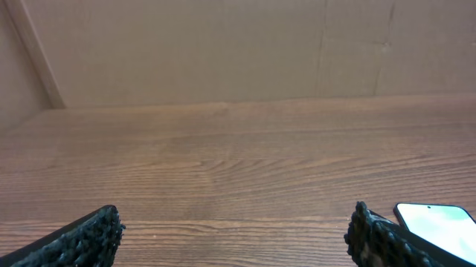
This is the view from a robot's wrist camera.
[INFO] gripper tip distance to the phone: 0.291 metres
